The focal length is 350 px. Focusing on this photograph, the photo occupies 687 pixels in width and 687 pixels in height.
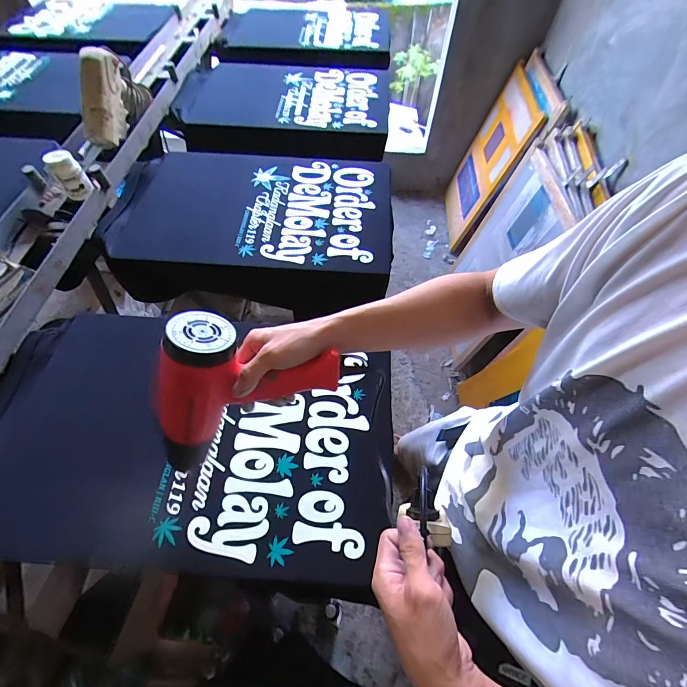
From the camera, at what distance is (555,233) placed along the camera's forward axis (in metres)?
1.09

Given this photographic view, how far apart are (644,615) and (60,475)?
0.88 metres

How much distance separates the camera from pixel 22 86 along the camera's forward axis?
1.23m

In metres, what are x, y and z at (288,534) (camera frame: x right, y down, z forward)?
(-0.078, 0.273, 0.493)

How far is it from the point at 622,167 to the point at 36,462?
1730 millimetres

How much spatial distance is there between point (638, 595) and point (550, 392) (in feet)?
0.46

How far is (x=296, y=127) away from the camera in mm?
1033

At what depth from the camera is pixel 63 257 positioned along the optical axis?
0.74 m

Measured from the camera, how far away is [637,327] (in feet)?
0.74

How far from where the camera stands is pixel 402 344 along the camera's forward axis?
0.43m

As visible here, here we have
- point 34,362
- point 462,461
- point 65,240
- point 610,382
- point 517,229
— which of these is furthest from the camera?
point 517,229

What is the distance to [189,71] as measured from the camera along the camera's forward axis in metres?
1.23

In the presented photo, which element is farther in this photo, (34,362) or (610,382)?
(34,362)

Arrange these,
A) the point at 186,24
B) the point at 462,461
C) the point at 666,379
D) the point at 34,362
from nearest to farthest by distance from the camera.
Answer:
the point at 666,379, the point at 462,461, the point at 34,362, the point at 186,24

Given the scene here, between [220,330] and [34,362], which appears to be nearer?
[220,330]

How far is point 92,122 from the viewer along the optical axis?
2.957 feet

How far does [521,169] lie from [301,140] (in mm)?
875

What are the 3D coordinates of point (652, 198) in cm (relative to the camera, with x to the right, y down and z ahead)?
(20.4, -9.6, 22.8)

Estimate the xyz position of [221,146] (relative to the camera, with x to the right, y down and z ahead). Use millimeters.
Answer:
(-391, -630, 1106)

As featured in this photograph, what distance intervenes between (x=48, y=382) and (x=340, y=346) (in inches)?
25.54

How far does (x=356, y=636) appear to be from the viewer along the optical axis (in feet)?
3.73

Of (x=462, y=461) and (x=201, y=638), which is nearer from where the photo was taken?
(x=462, y=461)

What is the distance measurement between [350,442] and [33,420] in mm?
617
